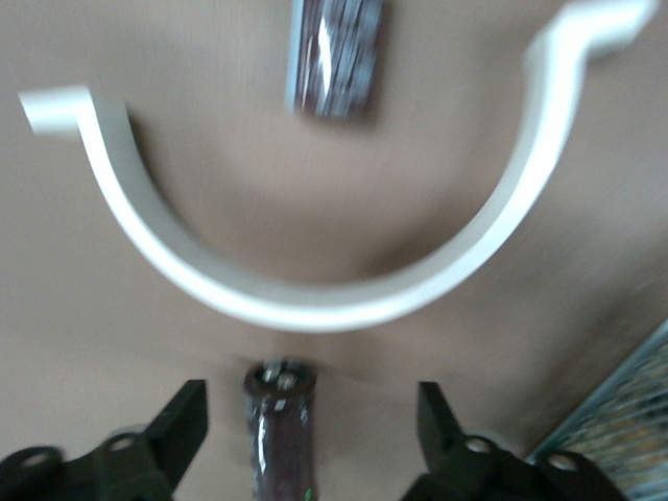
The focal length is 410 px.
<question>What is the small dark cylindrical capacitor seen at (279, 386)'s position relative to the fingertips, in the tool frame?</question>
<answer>0.012 m to the left, then 0.011 m up, then 0.006 m back.</answer>
